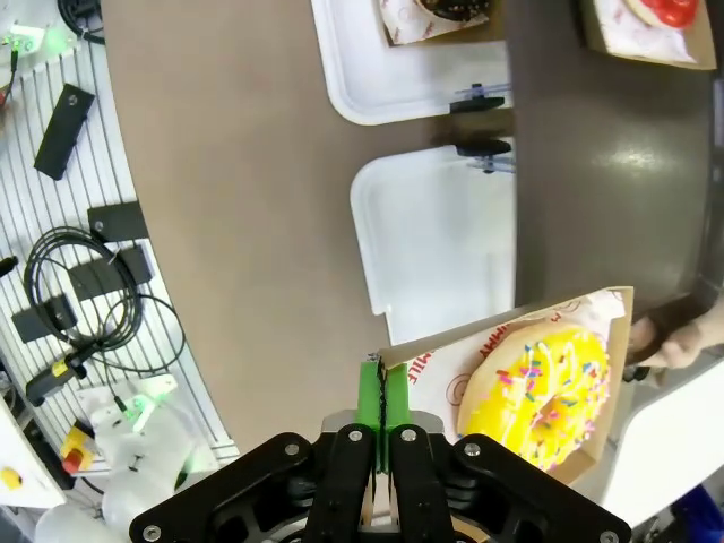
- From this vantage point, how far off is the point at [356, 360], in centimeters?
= 53.5
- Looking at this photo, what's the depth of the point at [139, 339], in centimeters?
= 63.2
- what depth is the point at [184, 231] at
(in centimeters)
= 44.7
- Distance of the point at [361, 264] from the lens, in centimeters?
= 49.0
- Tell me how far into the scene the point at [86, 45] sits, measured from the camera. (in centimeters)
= 45.5
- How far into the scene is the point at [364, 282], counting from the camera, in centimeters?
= 49.8
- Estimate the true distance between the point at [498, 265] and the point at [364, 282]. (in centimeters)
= 17.3
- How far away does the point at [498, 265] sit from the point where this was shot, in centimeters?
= 50.8
